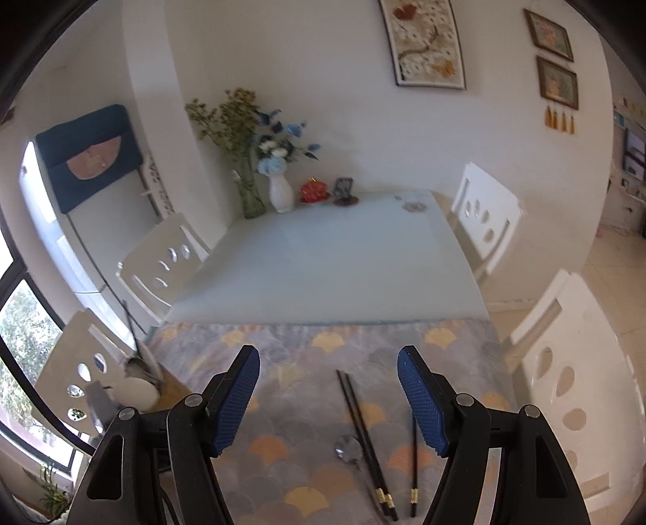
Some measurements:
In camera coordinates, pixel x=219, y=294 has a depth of 60.7 centimetres.
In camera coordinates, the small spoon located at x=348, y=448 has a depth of 28.6 centimetres.
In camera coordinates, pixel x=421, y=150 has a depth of 78.4 centimetres.
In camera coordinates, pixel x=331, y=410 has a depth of 33.6 centimetres.
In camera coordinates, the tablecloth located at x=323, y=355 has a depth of 41.1 centimetres.
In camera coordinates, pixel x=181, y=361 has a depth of 44.5 centimetres.
